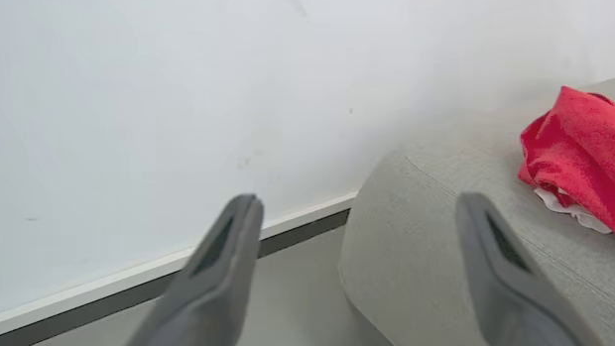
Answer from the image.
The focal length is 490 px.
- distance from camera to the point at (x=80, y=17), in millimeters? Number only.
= 509
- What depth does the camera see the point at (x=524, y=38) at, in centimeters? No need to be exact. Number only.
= 102
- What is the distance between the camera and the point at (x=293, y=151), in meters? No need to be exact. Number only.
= 0.78
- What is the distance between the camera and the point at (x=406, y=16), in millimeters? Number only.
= 778
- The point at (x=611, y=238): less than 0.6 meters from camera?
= yes
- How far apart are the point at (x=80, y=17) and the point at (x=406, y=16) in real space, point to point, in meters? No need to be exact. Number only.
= 0.49
